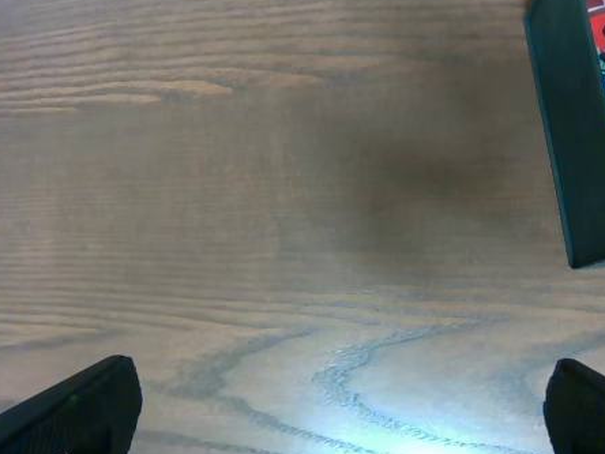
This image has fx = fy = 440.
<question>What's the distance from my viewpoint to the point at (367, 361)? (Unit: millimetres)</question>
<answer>285 millimetres</answer>
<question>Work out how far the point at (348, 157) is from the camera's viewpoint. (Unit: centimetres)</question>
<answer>31.5 centimetres</answer>
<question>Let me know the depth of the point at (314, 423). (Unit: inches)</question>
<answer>11.3 inches</answer>
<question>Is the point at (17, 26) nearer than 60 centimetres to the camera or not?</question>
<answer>Yes</answer>
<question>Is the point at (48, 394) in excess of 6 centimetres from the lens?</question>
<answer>Yes</answer>
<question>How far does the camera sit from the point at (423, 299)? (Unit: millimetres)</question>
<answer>284 millimetres</answer>
